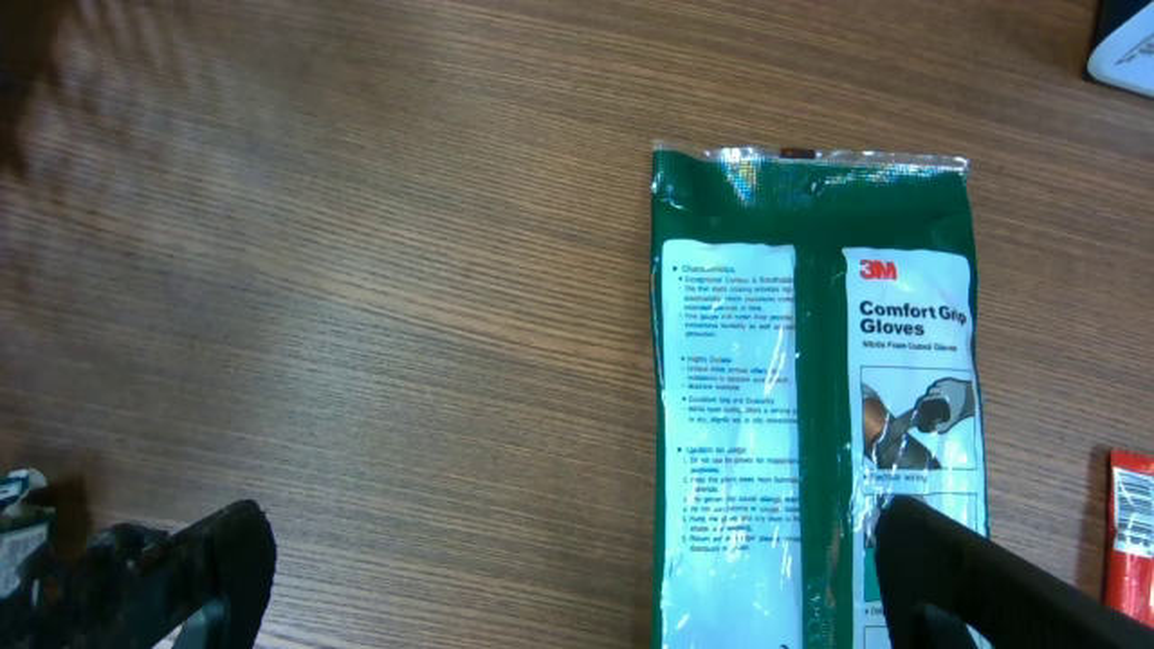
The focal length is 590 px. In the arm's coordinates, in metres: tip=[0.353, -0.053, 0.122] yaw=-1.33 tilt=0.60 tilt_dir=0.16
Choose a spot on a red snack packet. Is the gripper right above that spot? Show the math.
Red snack packet: pixel (1124, 575)
Going straight down, the gripper lands at: (557, 462)
Offset right in the picture ≈ 0.224 m
Offset up in the picture ≈ -0.044 m
Picture right, in the arm's axes = (cos(yaw), sin(yaw)) = (cos(-1.33), sin(-1.33)) = (0.238, -0.971)
Picture up, in the arm's axes = (-sin(yaw), cos(yaw)) = (0.971, 0.238)
Move = offset right × picture right + offset up × picture up = 0.224 × (0.238, -0.971) + (-0.044) × (0.971, 0.238) = (0.011, -0.228) m
New position = tip + move = (0.353, -0.053) + (0.011, -0.228) = (0.364, -0.281) m
Length of the move = √(0.011² + (-0.228)²) = 0.228 m
Lined up (within 0.02 m)? 0.228 ≥ 0.02, so no
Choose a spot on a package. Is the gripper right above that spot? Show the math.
Package: pixel (815, 280)
Going straight down, the gripper lands at: (557, 462)
Offset right in the picture ≈ 0.101 m
Offset up in the picture ≈ 0.071 m
Picture right, in the arm's axes = (cos(yaw), sin(yaw)) = (cos(-1.33), sin(-1.33)) = (0.238, -0.971)
Picture up, in the arm's axes = (-sin(yaw), cos(yaw)) = (0.971, 0.238)
Move = offset right × picture right + offset up × picture up = 0.101 × (0.238, -0.971) + 0.071 × (0.971, 0.238) = (0.093, -0.081) m
New position = tip + move = (0.353, -0.053) + (0.093, -0.081) = (0.446, -0.134) m
Length of the move = √(0.093² + (-0.081)²) = 0.123 m
Lined up (within 0.02 m)? 0.123 ≥ 0.02, so no
